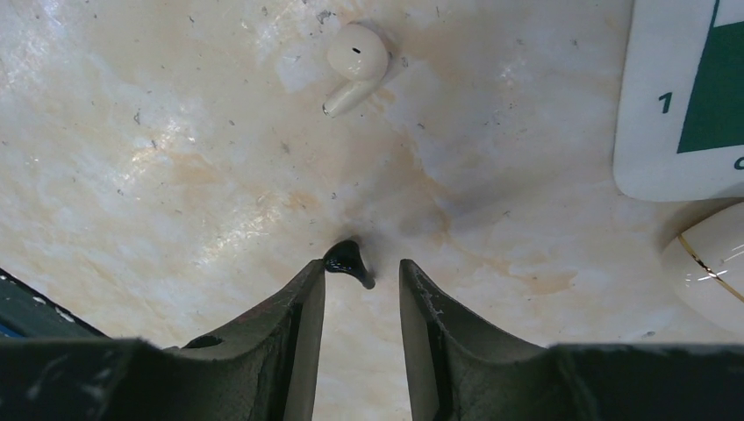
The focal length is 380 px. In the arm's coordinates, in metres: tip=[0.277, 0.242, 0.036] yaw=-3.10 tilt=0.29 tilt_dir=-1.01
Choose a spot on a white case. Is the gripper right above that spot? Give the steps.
White case: pixel (710, 262)
Going straight down, the gripper lands at: (369, 233)
Error right in the picture: about 0.116 m
Error up in the picture: about 0.019 m, ignoring height (the point only appears below the landing spot because of the viewpoint)
Picture right, in the arm's axes = (cos(yaw), sin(yaw)) = (cos(-3.10), sin(-3.10)) = (-0.999, -0.042)
Picture up, in the arm's axes = (-sin(yaw), cos(yaw)) = (0.042, -0.999)
Move = error right * picture right + error up * picture up = 0.116 * (-0.999, -0.042) + 0.019 * (0.042, -0.999) = (-0.115, -0.024) m
Goal = tip + move = (0.277, 0.242) + (-0.115, -0.024) = (0.162, 0.218) m
Length of the move = sqrt((-0.115)^2 + (-0.024)^2) = 0.117 m
Lined up (within 0.02 m)? 0.117 >= 0.02, so no
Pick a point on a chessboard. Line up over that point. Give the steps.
Chessboard: pixel (654, 140)
Going straight down, the gripper lands at: (369, 233)
Error right in the picture: about 0.092 m
Error up in the picture: about 0.053 m
Picture right, in the arm's axes = (cos(yaw), sin(yaw)) = (cos(-3.10), sin(-3.10)) = (-0.999, -0.042)
Picture up, in the arm's axes = (-sin(yaw), cos(yaw)) = (0.042, -0.999)
Move = error right * picture right + error up * picture up = 0.092 * (-0.999, -0.042) + 0.053 * (0.042, -0.999) = (-0.090, -0.057) m
Goal = tip + move = (0.277, 0.242) + (-0.090, -0.057) = (0.187, 0.185) m
Length of the move = sqrt((-0.090)^2 + (-0.057)^2) = 0.107 m
Lined up before the move (within 0.02 m)? 0.107 >= 0.02, so no
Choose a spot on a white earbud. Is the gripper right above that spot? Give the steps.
White earbud: pixel (355, 61)
Going straight down, the gripper lands at: (369, 233)
Error right in the picture: about -0.002 m
Error up in the picture: about 0.075 m
Picture right, in the arm's axes = (cos(yaw), sin(yaw)) = (cos(-3.10), sin(-3.10)) = (-0.999, -0.042)
Picture up, in the arm's axes = (-sin(yaw), cos(yaw)) = (0.042, -0.999)
Move = error right * picture right + error up * picture up = -0.002 * (-0.999, -0.042) + 0.075 * (0.042, -0.999) = (0.005, -0.075) m
Goal = tip + move = (0.277, 0.242) + (0.005, -0.075) = (0.282, 0.167) m
Length of the move = sqrt(0.005^2 + (-0.075)^2) = 0.075 m
Lined up (within 0.02 m)? 0.075 >= 0.02, so no
